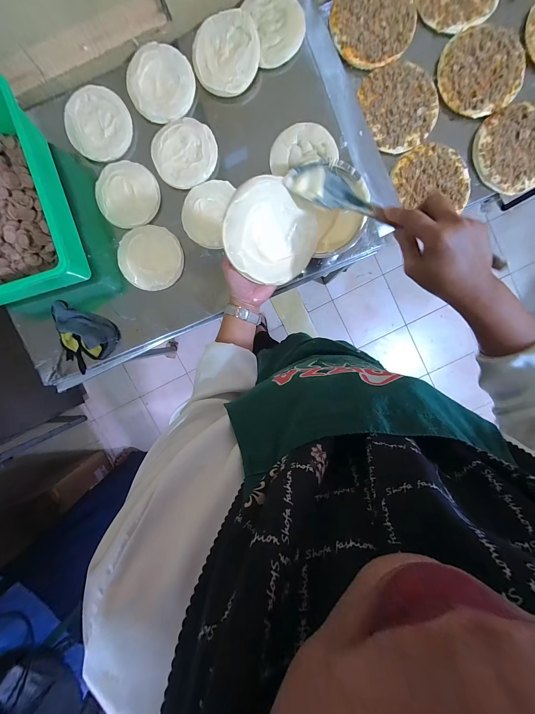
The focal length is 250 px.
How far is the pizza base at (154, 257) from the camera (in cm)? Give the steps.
Edges: (117, 257), (184, 257)
Physical size ≈ 16.1 cm
Size in pixels = 184 - 117 = 67 px
Depth = focal length * physical size / size in pixels = 250 * 16.1 / 67 = 60.1 cm
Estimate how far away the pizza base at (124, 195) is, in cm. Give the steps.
Edges: (126, 160), (126, 229)
Physical size ≈ 16.3 cm
Size in pixels = 229 - 160 = 69 px
Depth = focal length * physical size / size in pixels = 250 * 16.3 / 69 = 59.1 cm
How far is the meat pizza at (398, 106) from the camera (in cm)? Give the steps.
Edges: (383, 66), (418, 145)
Physical size ≈ 21.9 cm
Size in pixels = sqrt((418 - 383)^2 + (145 - 66)^2) = 86 px
Depth = focal length * physical size / size in pixels = 250 * 21.9 / 86 = 63.7 cm
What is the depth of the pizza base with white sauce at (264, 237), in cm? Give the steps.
Edges: (270, 174), (270, 285)
Physical size ≈ 17.1 cm
Size in pixels = 285 - 174 = 111 px
Depth = focal length * physical size / size in pixels = 250 * 17.1 / 111 = 38.5 cm
